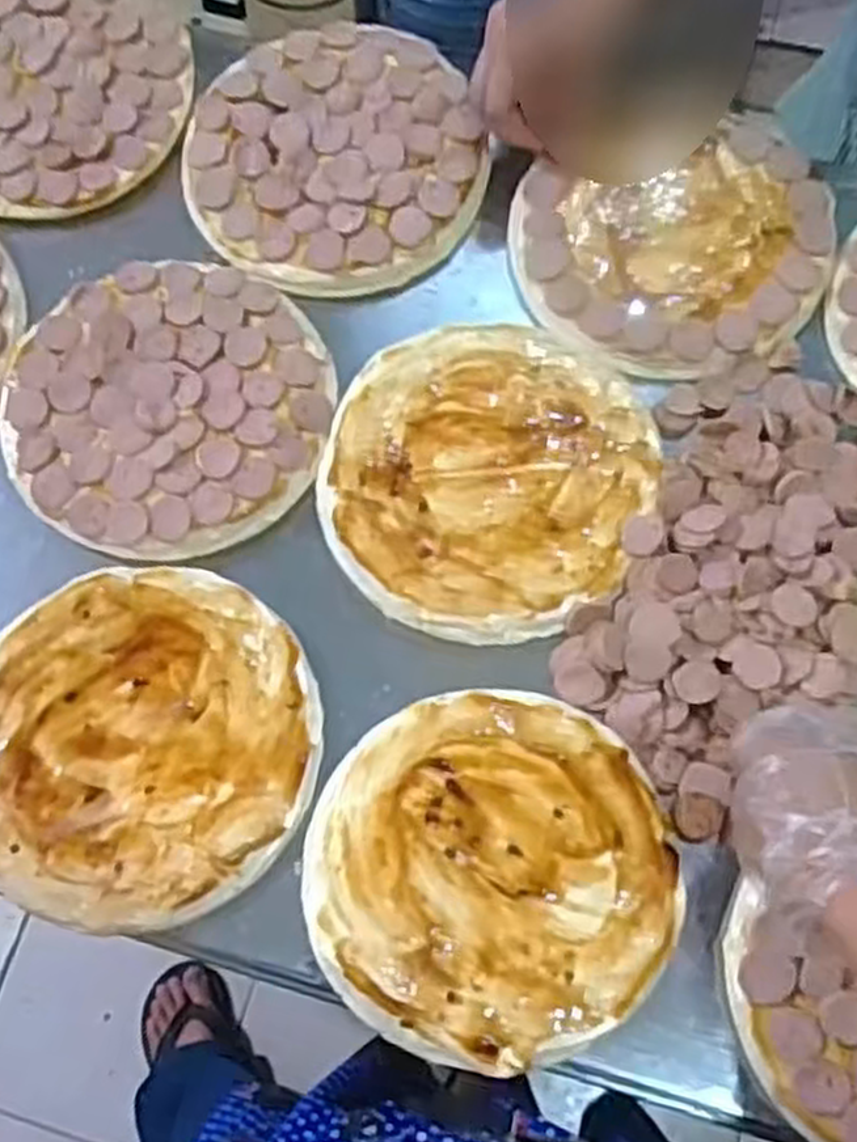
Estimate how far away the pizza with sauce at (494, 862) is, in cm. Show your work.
Edges: (494, 691), (494, 1077)
Real size ≈ 20.6 cm
Size in pixels = 1077 - 691 = 386 px
Focal length ≈ 1050 px
Depth = focal length × real size / size in pixels = 1050 × 20.6 / 386 = 56.0 cm
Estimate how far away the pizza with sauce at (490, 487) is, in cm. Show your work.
Edges: (316, 480), (659, 480)
Real size ≈ 20.8 cm
Size in pixels = 659 - 316 = 343 px
Depth = focal length × real size / size in pixels = 1050 × 20.8 / 343 = 63.7 cm
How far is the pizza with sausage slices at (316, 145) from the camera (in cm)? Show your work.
Edges: (180, 160), (491, 160)
Real size ≈ 20.8 cm
Size in pixels = 491 - 180 = 311 px
Depth = focal length × real size / size in pixels = 1050 × 20.8 / 311 = 70.2 cm
